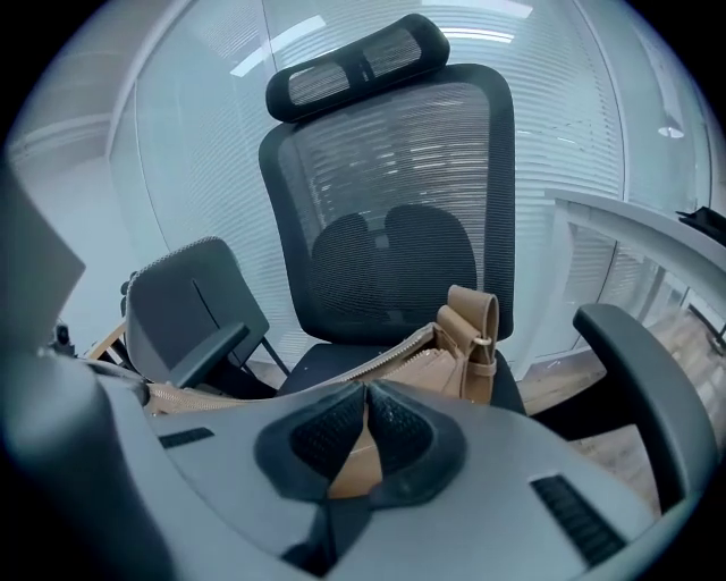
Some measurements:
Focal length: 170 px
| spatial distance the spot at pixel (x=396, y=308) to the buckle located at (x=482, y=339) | 22.6 cm |
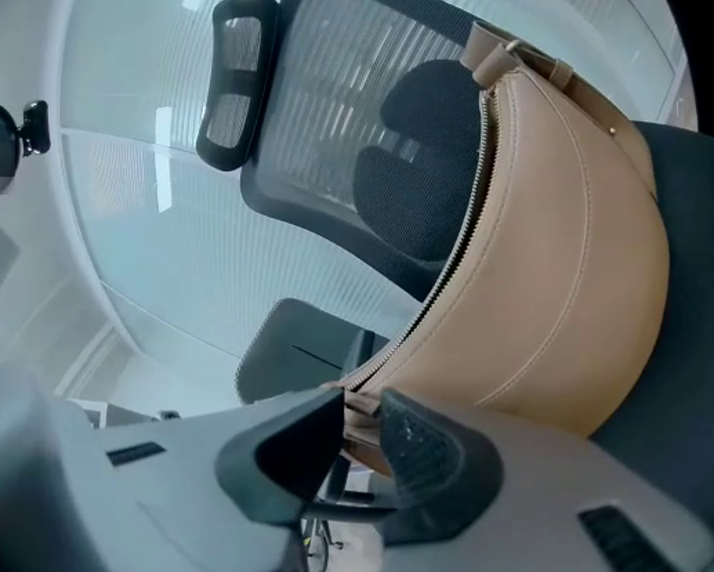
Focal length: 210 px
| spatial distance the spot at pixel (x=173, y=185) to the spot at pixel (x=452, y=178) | 84.4 cm |
